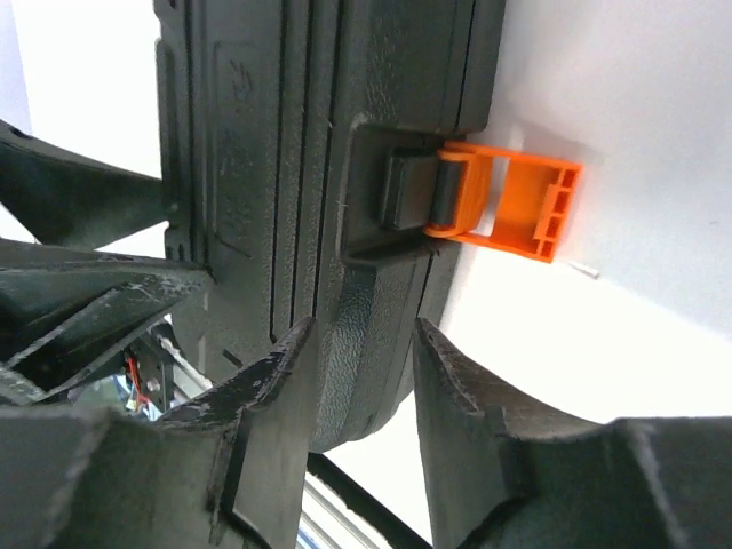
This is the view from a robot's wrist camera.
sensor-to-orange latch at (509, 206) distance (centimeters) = 17.0
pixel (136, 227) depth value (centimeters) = 24.5
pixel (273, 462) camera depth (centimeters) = 7.6
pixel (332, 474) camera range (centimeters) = 30.3
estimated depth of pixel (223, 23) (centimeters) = 16.9
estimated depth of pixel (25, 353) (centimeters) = 17.4
